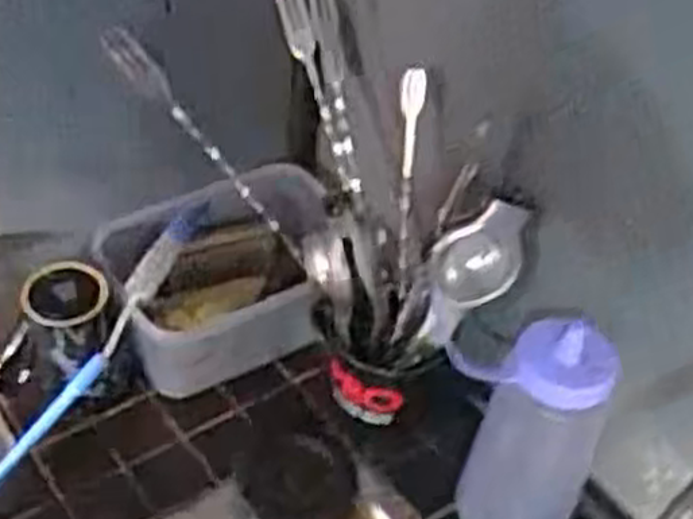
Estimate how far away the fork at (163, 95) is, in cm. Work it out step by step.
Endpoints: (104, 31), (302, 253)
Real span: about 19.7 cm
Apparent span = sqrt((302 - 104)^2 + (253 - 31)^2) = 297 px
Focal length: about 1020 px
Distance = focal length * real span / apparent span = 1020 * 19.7 / 297 = 67.7 cm
